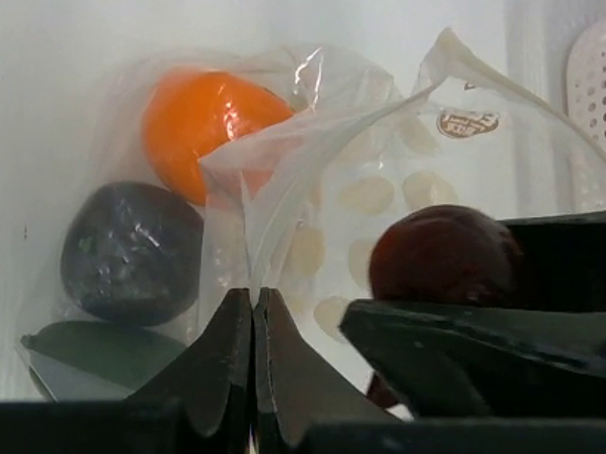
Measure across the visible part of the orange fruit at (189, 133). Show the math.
Real size ~ 5.7 cm
Opposite edges: (154, 169), (244, 79)
Size in the image = sqrt((244 - 154)**2 + (169 - 79)**2) = 127 px
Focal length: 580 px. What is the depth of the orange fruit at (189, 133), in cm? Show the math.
Depth = focal length * real size / size in the image = 580 * 5.7 / 127 = 26.0 cm
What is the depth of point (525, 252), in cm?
17.0
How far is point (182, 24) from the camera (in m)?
0.32
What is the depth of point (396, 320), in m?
0.14
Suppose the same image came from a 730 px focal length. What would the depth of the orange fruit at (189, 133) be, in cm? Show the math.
Depth = focal length * real size / size in the image = 730 * 5.7 / 127 = 32.8 cm
